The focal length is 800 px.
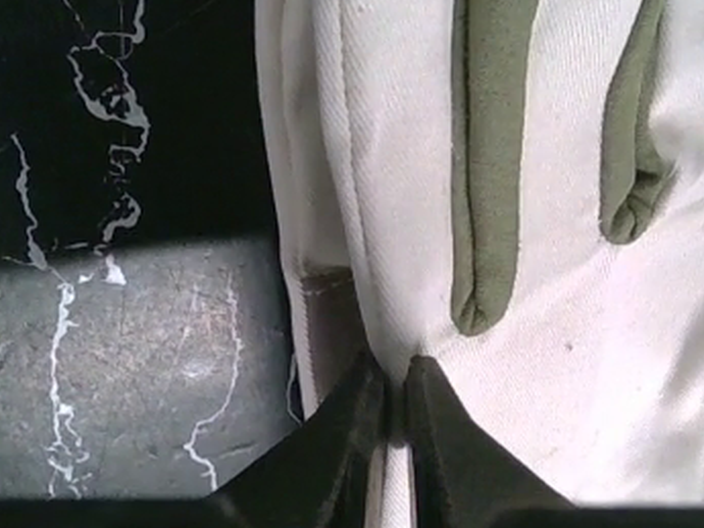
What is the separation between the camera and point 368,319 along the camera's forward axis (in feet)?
0.431

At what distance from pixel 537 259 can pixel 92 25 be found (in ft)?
0.285

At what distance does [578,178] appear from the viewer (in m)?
0.143

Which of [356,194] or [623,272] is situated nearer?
[356,194]

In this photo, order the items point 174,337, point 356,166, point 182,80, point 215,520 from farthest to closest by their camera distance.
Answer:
1. point 174,337
2. point 182,80
3. point 356,166
4. point 215,520

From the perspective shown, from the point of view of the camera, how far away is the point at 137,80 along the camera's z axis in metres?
0.140

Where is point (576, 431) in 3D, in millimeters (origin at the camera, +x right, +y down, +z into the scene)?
(51, 38, 178)

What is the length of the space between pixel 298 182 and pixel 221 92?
24 mm

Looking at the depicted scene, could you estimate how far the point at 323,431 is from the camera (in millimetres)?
104

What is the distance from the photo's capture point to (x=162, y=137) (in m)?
0.146

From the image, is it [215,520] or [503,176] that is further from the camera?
[503,176]

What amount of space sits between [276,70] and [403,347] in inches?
1.97

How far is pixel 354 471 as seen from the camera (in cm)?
9.3

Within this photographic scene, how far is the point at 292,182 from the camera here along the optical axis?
0.460 feet

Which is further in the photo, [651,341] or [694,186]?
[651,341]

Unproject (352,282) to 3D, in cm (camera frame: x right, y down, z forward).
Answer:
(0.0, 0.4, 15.3)

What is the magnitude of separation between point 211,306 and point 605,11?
0.094 m

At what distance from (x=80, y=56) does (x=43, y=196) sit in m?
0.025

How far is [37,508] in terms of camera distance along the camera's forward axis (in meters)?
0.035

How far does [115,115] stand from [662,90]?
9.8 centimetres

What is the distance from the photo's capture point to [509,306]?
0.492 ft

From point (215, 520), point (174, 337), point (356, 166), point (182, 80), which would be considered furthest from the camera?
point (174, 337)

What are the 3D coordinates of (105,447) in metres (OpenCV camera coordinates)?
(-0.051, 0.038, 0.168)
